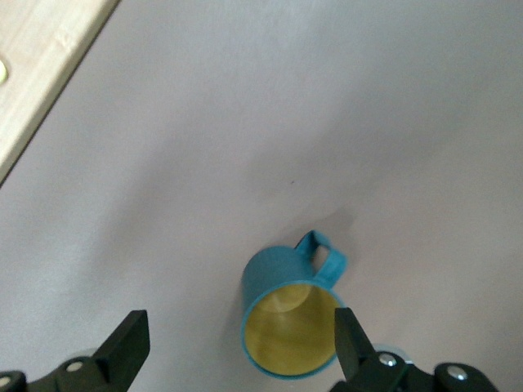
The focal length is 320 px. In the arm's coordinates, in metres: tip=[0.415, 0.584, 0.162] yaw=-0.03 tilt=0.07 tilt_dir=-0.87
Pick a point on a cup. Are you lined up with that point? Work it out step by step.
Cup: pixel (290, 314)
Spot straight below the gripper: (243, 231)
Error right in the picture ≈ 0.043 m
Error up in the picture ≈ -0.075 m
Picture right, in the arm's axes = (cos(yaw), sin(yaw)) = (cos(-0.03), sin(-0.03)) = (1.000, -0.030)
Picture up, in the arm's axes = (-sin(yaw), cos(yaw)) = (0.030, 1.000)
Move = error right · picture right + error up · picture up = 0.043 · (1.000, -0.030) + (-0.075) · (0.030, 1.000) = (0.041, -0.076) m
Goal = tip + move = (0.415, 0.584) + (0.041, -0.076) = (0.456, 0.508) m
Distance to move = √(0.041² + (-0.076)²) = 0.086 m
Lined up (within 0.02 m)? 0.086 ≥ 0.02, so no
